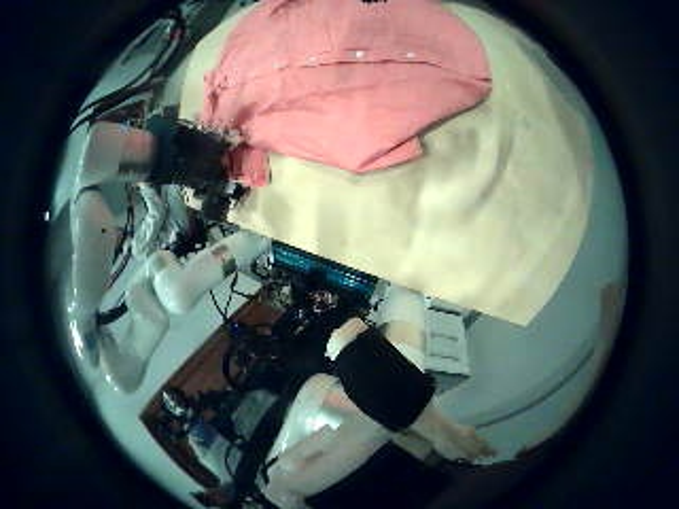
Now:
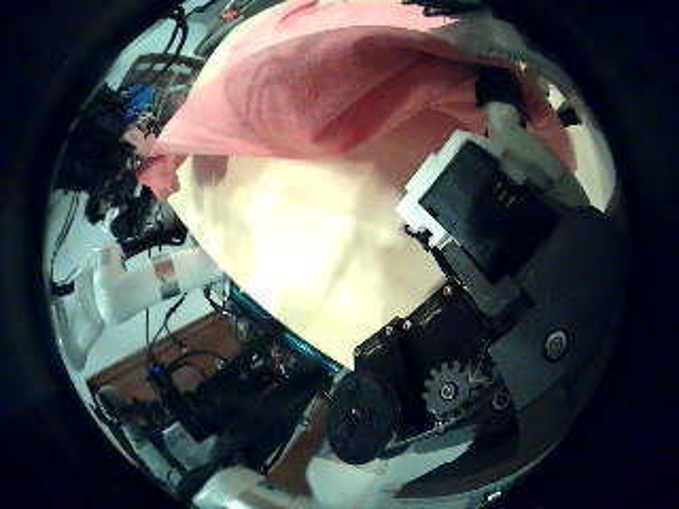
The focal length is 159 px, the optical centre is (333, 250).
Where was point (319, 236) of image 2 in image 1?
[342, 186]
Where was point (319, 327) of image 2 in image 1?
[354, 249]
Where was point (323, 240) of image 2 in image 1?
[345, 188]
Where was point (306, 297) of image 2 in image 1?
[341, 230]
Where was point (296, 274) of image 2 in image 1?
[331, 216]
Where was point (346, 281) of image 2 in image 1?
[365, 209]
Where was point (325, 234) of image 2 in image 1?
[346, 184]
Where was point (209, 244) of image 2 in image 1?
[252, 222]
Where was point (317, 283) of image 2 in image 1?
[347, 217]
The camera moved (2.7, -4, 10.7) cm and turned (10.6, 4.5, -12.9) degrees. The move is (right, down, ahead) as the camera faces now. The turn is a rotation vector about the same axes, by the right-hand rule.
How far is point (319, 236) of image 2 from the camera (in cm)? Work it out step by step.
Match in image 1: (342, 186)
Lens distortion: small
Without the rotation = (342, 186) rotated by (-10.6, -4.5, 12.9) degrees = (340, 220)
Disparity in x = 340 - 319 = 21 px
Pixels from centre = 340 - 333 = 7 px
Depth = (focal length * move right - pixels from centre * move ahead) / disparity = (159 * 2.7 - 7 * 10.7) / 21 = (429.3 - 74.9) / 21 = 354.4 / 21 = 16.9 cm
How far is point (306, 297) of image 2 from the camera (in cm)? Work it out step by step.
Match in image 1: (341, 230)
Lens distortion: small
Without the rotation = (341, 230) rotated by (-10.6, -4.5, 12.9) degrees = (330, 260)
Disparity in y = 260 - 297 = -37 px
Pixels from centre = 260 - 250 = 10 px
Depth = (focal length * move down - pixels from centre * move ahead) / disparity = (159 * (-4) - 10 * 10.7) / (-37) = (-636 - 107) / (-37) = -743 / (-37) = 20.1 cm
